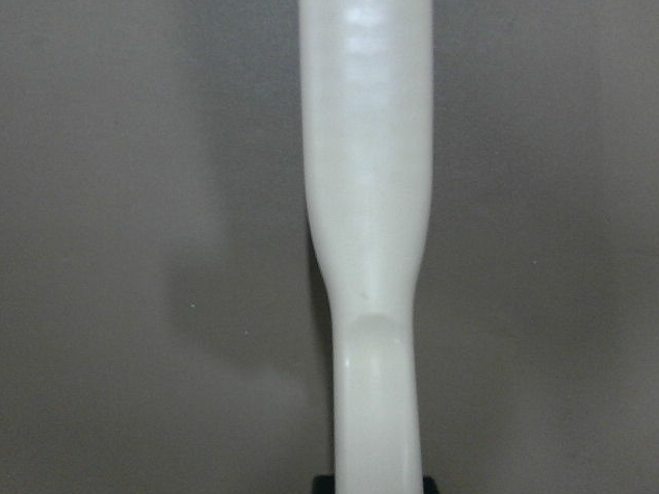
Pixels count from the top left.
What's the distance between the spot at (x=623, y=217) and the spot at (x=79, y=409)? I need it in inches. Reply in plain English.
I'd say 9.9 inches.
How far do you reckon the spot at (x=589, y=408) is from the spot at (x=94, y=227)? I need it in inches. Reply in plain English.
Around 9.1 inches, point to point.
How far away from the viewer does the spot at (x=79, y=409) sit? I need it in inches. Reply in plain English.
Estimated at 8.5 inches.
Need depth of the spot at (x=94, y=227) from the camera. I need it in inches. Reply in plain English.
Roughly 8.2 inches.
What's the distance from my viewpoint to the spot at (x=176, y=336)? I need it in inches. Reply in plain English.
Somewhere near 8.3 inches.
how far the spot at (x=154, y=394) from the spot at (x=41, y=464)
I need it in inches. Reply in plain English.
Around 2.5 inches.
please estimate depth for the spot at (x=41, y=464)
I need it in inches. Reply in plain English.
It's 8.6 inches away.
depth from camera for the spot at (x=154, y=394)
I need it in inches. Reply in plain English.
8.4 inches, roughly.
